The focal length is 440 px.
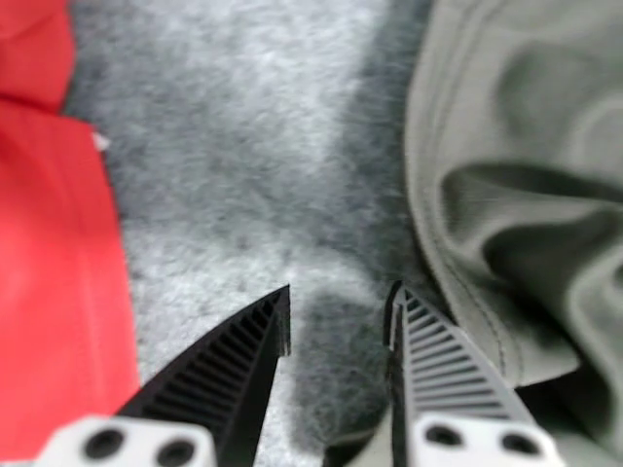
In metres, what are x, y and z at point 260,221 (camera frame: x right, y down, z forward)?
(-0.014, -0.003, 0.138)

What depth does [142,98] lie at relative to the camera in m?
0.13

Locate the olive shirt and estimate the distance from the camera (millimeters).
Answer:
(525, 175), 135 millimeters

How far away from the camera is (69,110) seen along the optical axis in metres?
0.13

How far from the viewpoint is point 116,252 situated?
136 mm

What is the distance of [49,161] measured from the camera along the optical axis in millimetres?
125

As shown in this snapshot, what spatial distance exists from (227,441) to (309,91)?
9.4 centimetres

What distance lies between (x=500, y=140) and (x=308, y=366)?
0.316 ft

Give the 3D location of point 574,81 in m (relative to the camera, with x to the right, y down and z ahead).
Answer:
(0.080, -0.044, 0.130)

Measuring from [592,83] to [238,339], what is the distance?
0.406 feet

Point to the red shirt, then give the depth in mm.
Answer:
(48, 243), 129 mm

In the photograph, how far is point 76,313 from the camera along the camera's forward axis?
0.14 metres

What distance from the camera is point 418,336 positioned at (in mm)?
102

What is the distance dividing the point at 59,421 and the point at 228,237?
0.272 ft

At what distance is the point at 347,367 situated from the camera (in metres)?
0.15

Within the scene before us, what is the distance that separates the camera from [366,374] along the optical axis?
0.15 meters
